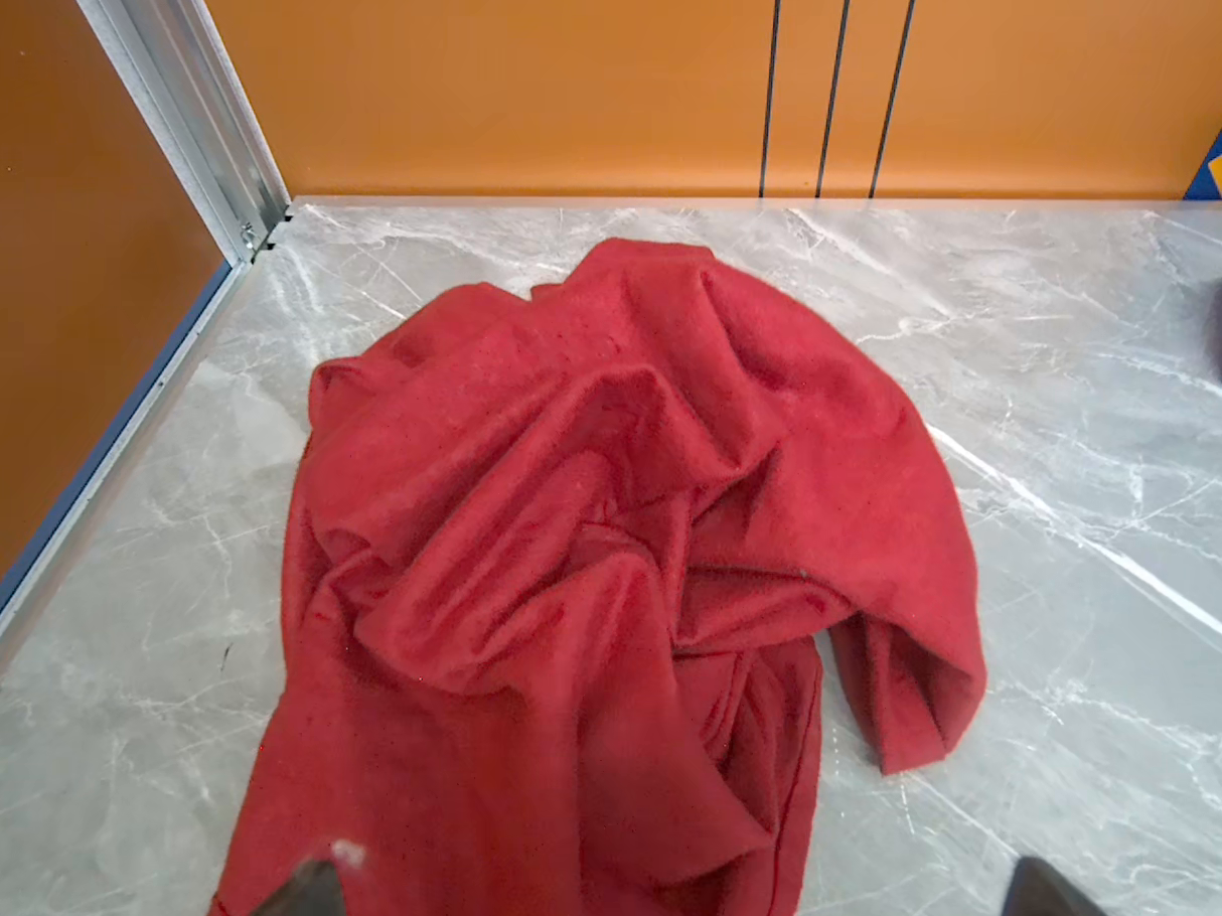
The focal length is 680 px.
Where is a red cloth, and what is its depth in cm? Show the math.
Position in the image: (623, 479)
Opposite edges: (300, 469), (803, 863)
Apparent size = √((803 − 300)² + (863 − 469)²) = 639 px
Real size ≈ 18.5 cm
Distance = focal length × real size / apparent size = 680 × 18.5 / 639 = 19.7 cm
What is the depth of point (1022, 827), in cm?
20.7
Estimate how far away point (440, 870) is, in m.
0.181
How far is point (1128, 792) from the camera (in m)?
0.212
